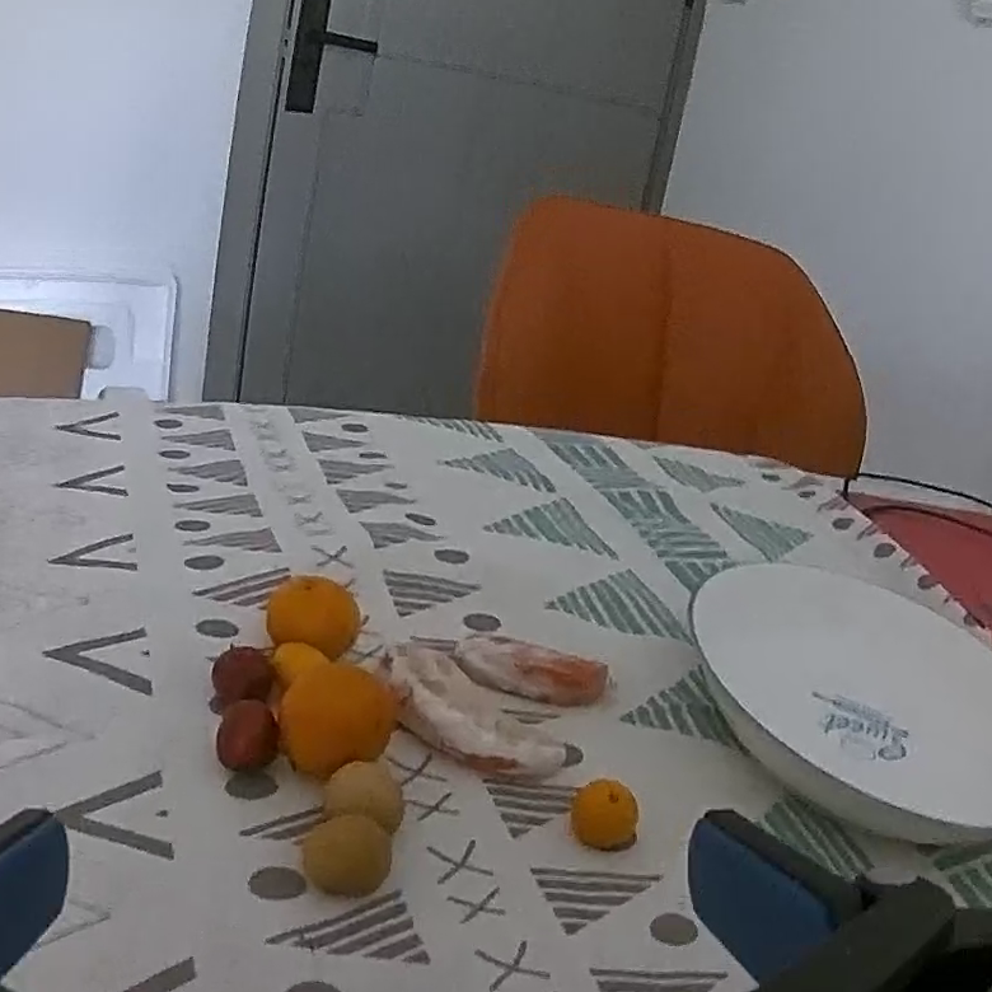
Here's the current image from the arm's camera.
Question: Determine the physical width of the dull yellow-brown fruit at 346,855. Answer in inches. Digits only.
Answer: 1.1

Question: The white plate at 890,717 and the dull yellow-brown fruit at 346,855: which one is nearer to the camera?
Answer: dull yellow-brown fruit

